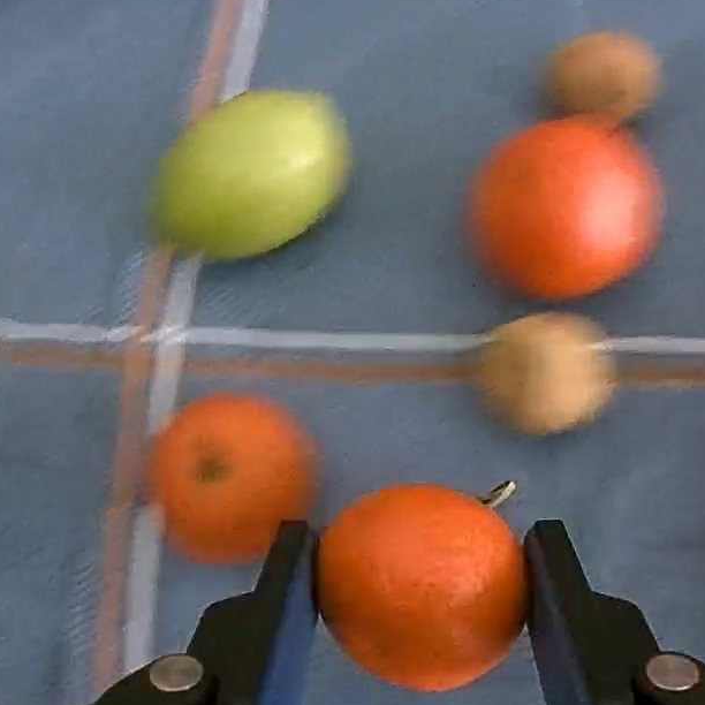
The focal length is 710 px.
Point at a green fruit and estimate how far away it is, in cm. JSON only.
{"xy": [259, 168], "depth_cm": 14.9}
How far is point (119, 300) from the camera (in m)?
0.178
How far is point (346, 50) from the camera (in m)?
0.189
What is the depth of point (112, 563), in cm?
15.6
